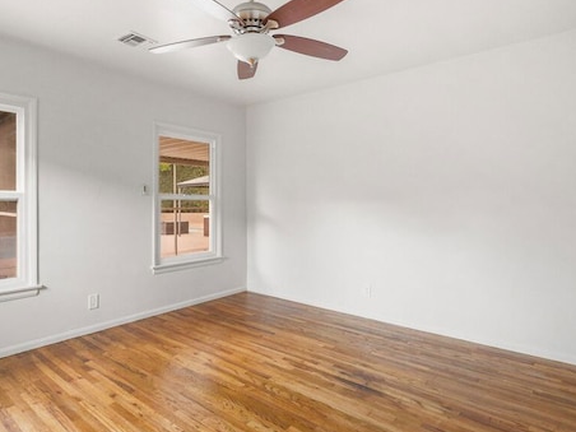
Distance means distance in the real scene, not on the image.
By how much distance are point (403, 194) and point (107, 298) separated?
3.16 m

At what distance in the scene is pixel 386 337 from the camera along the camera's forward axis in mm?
3700

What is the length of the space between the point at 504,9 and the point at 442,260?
7.01ft

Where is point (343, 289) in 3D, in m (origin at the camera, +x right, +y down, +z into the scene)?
(0.61, 0.84, 4.44)

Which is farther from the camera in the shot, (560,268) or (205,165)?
(205,165)

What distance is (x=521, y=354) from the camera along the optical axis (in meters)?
3.38

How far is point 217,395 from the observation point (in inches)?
98.4

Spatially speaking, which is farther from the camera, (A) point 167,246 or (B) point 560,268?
(A) point 167,246

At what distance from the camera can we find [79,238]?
11.2 ft

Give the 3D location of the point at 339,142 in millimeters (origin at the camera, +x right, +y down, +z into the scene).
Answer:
(574, -855, 4395)

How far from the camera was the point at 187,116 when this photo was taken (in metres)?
4.42

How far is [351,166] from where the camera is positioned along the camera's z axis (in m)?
4.33

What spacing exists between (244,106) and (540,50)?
330 cm

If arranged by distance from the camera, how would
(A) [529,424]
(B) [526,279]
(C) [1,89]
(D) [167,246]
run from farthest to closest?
(D) [167,246], (B) [526,279], (C) [1,89], (A) [529,424]

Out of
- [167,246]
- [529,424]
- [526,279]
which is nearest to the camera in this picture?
[529,424]

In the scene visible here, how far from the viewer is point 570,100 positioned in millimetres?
3135

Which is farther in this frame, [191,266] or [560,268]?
[191,266]

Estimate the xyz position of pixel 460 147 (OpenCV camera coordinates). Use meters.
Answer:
(1.57, -0.64, 3.63)

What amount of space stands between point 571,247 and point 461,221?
2.62 feet

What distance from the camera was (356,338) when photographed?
11.9ft

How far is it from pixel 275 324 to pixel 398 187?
189 centimetres

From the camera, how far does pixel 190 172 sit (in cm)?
468

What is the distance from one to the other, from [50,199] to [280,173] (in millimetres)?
2679
